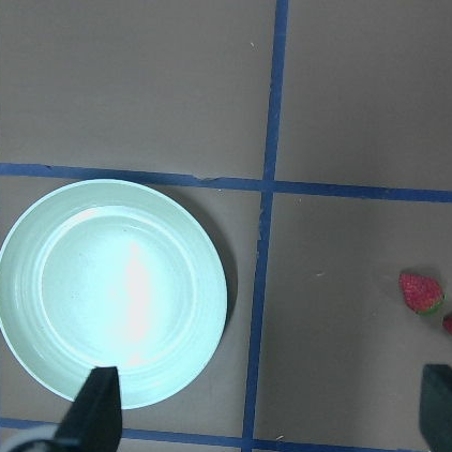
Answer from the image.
Would the plate at (109, 277) be in the half of this photo touching the neighbouring image if the neighbour went on the right?
No

Should a stitched panorama frame go on the left or right edge to reveal more space on the side of the gripper opposite the strawberry at (423, 295)?
Left

